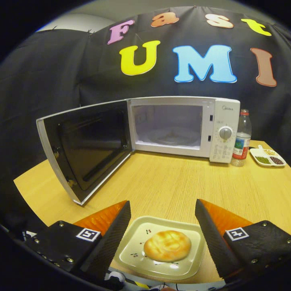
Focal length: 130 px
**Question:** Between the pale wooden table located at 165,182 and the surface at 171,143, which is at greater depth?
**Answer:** The surface at 171,143 lies farther out.

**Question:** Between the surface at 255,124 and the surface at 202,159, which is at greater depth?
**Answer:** The surface at 255,124 lies farther out.

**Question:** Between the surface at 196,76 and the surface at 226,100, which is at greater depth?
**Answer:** The surface at 196,76 lies farther out.

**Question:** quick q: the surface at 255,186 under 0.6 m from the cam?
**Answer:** Yes.

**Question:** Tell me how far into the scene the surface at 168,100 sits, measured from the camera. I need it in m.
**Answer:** The depth is 0.379 m.

